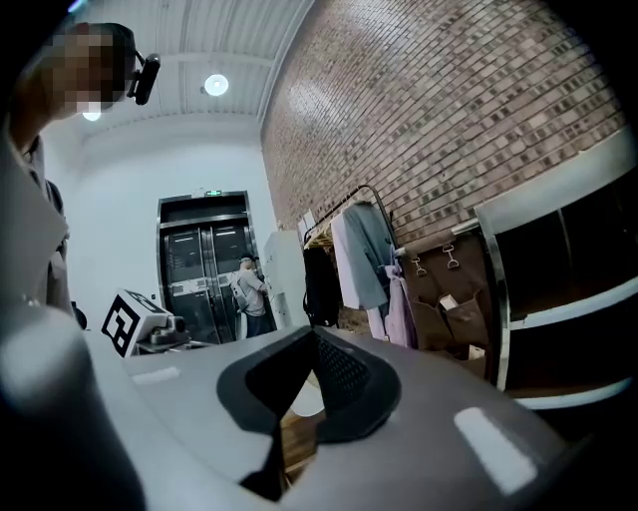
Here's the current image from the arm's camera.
Query: Would you say the surface at <448, 253> lies more than 200 millimeters from where the camera is? Reply YES or NO.
Result: YES
Query: Report the depth value at the surface at <272, 276>. Tell me briefly.
Result: 2007 millimeters.
Query: Would you say the surface at <439, 312> sits under 800 millimeters away from the camera? Reply YES or NO.
Result: YES
Query: What distance is the surface at <265, 187> from the camera at? Answer in a sentence.
Result: I'd estimate 3322 millimeters.
